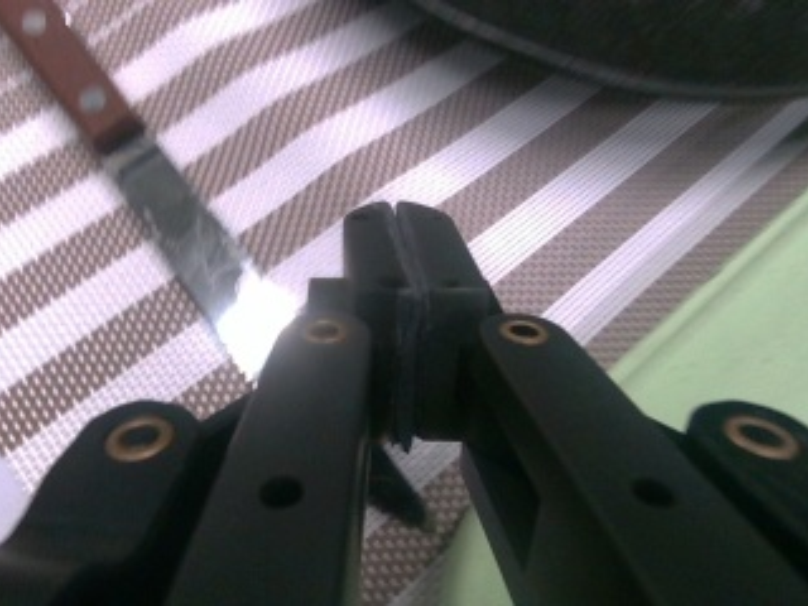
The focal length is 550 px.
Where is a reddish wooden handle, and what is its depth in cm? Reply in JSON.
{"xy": [104, 109], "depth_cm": 12.5}
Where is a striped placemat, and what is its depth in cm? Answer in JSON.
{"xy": [324, 107], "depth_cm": 13.3}
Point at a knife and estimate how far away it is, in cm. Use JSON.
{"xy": [246, 309], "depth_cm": 11.6}
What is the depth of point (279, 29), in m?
0.140
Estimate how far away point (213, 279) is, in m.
0.118
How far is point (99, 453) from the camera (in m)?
0.061
